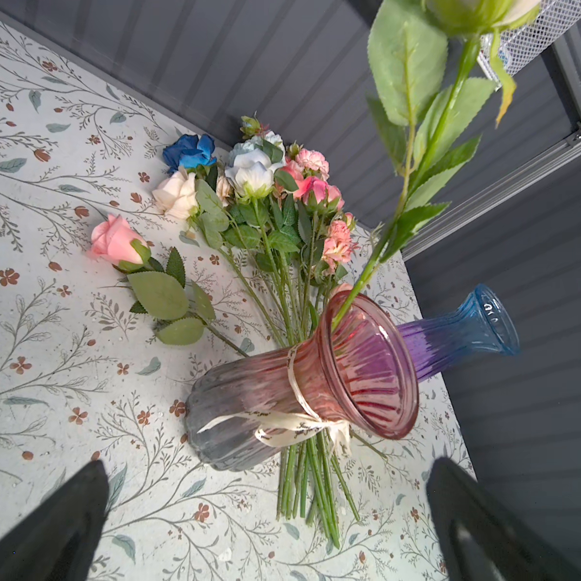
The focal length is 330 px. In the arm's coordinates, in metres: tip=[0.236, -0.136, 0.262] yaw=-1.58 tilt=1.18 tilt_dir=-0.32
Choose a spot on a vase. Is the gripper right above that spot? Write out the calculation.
Vase: pixel (353, 364)
Where the gripper would land: (76, 515)
Error right in the image ≈ 0.147 m
Error up in the image ≈ 0.095 m
Image right, in the arm's axes = (cos(yaw), sin(yaw)) = (cos(-1.58), sin(-1.58)) = (-0.009, -1.000)
Image up, in the arm's axes = (-sin(yaw), cos(yaw)) = (1.000, -0.009)
Move = error right × image right + error up × image up = 0.147 × (-0.009, -1.000) + 0.095 × (1.000, -0.009) = (0.094, -0.148) m
New position = tip + move = (0.236, -0.136) + (0.094, -0.148) = (0.330, -0.284) m
Distance to move = √(0.094² + (-0.148)²) = 0.175 m
Lined up (within 0.02 m)? 0.175 ≥ 0.02, so no
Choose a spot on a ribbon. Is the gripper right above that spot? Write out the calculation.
Ribbon: pixel (301, 426)
Where the gripper would land: (76, 515)
Error right in the image ≈ 0.106 m
Error up in the image ≈ 0.048 m
Image right, in the arm's axes = (cos(yaw), sin(yaw)) = (cos(-1.58), sin(-1.58)) = (-0.009, -1.000)
Image up, in the arm's axes = (-sin(yaw), cos(yaw)) = (1.000, -0.009)
Move = error right × image right + error up × image up = 0.106 × (-0.009, -1.000) + 0.048 × (1.000, -0.009) = (0.047, -0.106) m
New position = tip + move = (0.236, -0.136) + (0.047, -0.106) = (0.283, -0.242) m
Distance to move = √(0.047² + (-0.106)²) = 0.116 m
Lined up (within 0.02 m)? 0.116 ≥ 0.02, so no
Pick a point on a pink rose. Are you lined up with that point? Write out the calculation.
Pink rose: pixel (111, 236)
Where the gripper would land: (76, 515)
Error right in the image ≈ -0.044 m, after correcting for the viewing angle (in raw pixels, the point is right of the landing spot)
Error up in the image ≈ 0.221 m
Image right, in the arm's axes = (cos(yaw), sin(yaw)) = (cos(-1.58), sin(-1.58)) = (-0.009, -1.000)
Image up, in the arm's axes = (-sin(yaw), cos(yaw)) = (1.000, -0.009)
Move = error right × image right + error up × image up = -0.044 × (-0.009, -1.000) + 0.221 × (1.000, -0.009) = (0.221, 0.042) m
New position = tip + move = (0.236, -0.136) + (0.221, 0.042) = (0.457, -0.094) m
Distance to move = √(0.221² + 0.042²) = 0.225 m
Lined up (within 0.02 m)? 0.225 ≥ 0.02, so no
